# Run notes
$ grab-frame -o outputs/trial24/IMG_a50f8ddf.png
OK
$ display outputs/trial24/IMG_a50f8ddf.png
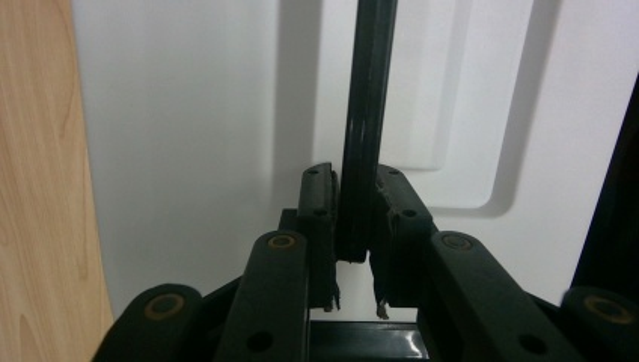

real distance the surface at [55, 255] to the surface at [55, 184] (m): 0.061
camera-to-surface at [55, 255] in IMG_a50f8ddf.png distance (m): 0.263
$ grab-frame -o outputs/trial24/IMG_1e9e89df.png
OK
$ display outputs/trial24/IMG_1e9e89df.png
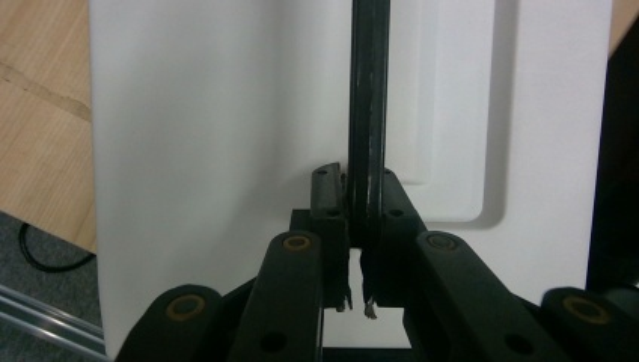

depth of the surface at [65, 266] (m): 0.894
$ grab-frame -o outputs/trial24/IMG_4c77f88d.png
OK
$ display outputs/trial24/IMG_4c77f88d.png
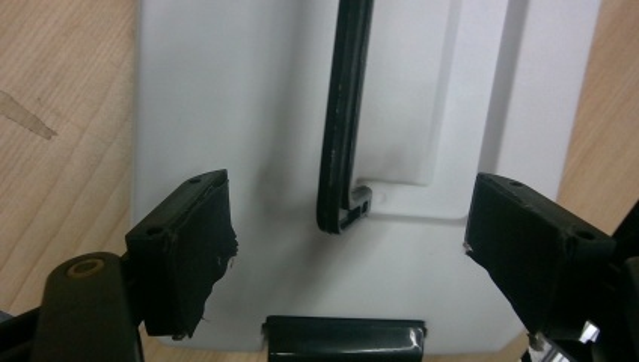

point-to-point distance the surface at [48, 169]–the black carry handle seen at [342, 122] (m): 0.136
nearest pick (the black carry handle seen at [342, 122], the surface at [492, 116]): black carry handle seen at [342, 122]
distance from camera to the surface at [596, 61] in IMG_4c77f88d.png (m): 0.161
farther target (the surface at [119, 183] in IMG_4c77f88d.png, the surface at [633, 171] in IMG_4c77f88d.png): surface at [633, 171] in IMG_4c77f88d.png
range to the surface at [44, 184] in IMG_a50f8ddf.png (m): 0.247
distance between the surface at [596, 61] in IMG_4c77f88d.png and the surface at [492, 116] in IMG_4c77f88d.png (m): 0.075
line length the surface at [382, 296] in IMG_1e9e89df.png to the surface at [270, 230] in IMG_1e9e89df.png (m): 0.076
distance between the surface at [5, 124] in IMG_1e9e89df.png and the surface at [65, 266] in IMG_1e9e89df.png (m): 0.903
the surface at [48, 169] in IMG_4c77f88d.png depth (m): 0.141
